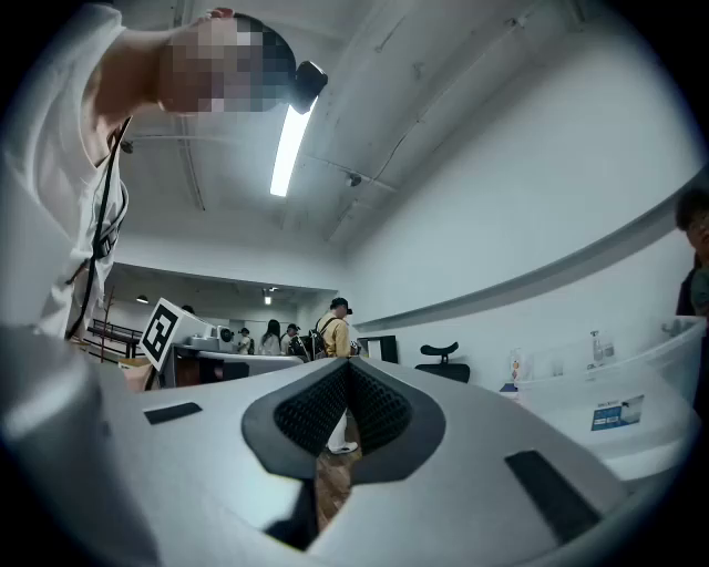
[request] From the surface at (283, 205), how far is the surface at (501, 343)?
A. 23 feet B. 11 feet
[reply] B. 11 feet
[request] From the surface at (299, 232), how far is the surface at (244, 305)?
A. 20 feet B. 11 feet C. 6 feet D. 3 feet
[reply] B. 11 feet
[request] From the surface at (278, 275), how far is the surface at (352, 183)?
A. 11 feet B. 6 feet C. 3 feet
[reply] B. 6 feet
[request] Does the surface at (299, 232) lie beyond 20 feet of the camera?
A. Yes B. No
[reply] B. No
[request] Find the depth of the surface at (244, 305).
A. 59 feet B. 16 feet C. 30 feet D. 114 feet
[reply] B. 16 feet
[request] In this picture, how far from the camera is the surface at (233, 253)?
A. 8 feet B. 13 feet C. 21 feet
[reply] A. 8 feet
